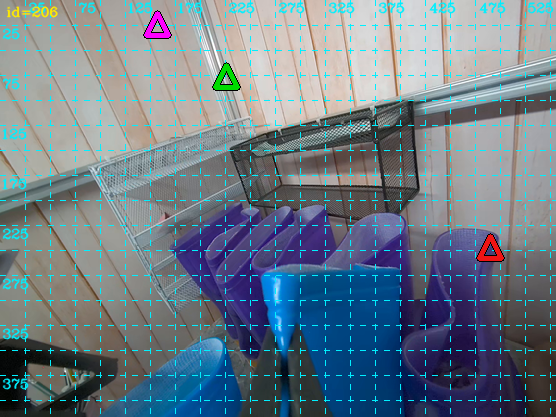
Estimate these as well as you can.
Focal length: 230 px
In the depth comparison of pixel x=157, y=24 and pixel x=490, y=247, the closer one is pixel x=490, y=247.
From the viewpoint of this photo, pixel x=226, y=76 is 64.4 centimeters away.
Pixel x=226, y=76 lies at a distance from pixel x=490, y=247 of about 66.7 centimeters.
